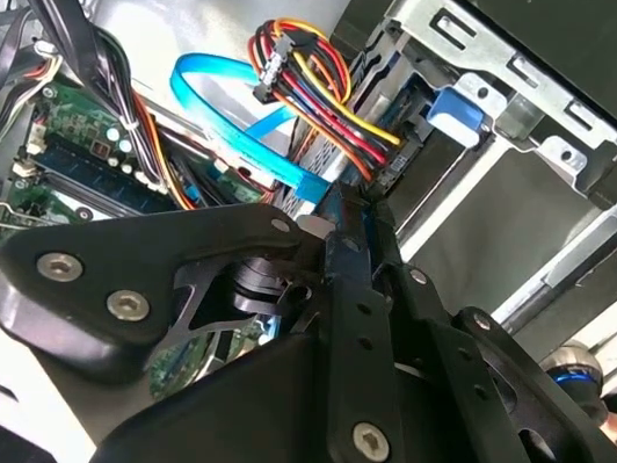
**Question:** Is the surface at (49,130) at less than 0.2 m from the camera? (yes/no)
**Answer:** no

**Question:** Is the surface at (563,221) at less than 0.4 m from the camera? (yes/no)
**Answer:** yes

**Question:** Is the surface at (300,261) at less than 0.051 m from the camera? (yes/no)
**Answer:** no

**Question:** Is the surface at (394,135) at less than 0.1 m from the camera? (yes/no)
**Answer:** no

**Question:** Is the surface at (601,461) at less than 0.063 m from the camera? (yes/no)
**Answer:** no

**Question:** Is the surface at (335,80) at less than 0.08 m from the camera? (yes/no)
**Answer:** no

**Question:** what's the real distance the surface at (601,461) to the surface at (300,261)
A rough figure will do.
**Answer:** around 0.07 m

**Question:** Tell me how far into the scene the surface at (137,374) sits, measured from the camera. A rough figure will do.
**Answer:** around 0.07 m

